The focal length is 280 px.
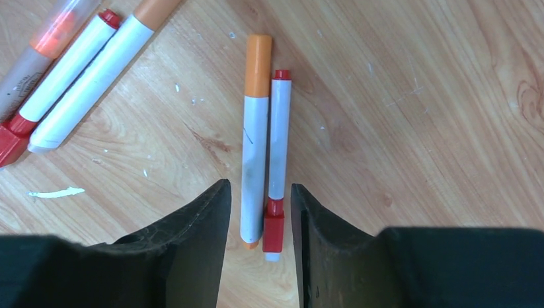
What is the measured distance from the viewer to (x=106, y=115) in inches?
6.11

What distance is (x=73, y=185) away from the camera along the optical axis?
0.168m

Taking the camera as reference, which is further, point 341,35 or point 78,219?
point 78,219

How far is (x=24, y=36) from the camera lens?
0.464ft

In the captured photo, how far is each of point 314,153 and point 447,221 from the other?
4.00 inches

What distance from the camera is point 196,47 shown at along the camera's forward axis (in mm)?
146

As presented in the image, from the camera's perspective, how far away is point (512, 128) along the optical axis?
0.165 m

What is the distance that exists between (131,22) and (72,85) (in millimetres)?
46

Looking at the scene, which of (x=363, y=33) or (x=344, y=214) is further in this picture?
(x=344, y=214)

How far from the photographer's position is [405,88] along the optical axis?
156 mm

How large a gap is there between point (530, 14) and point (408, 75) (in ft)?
0.218

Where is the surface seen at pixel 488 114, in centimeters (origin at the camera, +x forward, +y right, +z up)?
(16.2, 12.5, 2.3)

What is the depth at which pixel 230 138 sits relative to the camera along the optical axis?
0.530 feet

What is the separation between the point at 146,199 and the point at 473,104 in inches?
7.86

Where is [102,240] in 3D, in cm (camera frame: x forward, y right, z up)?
(18.0, -10.8, -5.6)

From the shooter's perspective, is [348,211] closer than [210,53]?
No

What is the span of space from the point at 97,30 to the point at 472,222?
9.61 inches

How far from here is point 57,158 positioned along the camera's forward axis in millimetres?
162

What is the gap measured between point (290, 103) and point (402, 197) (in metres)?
0.092

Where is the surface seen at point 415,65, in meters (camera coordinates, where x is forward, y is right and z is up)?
(0.152, 0.077, 0.048)

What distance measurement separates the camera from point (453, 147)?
0.168m
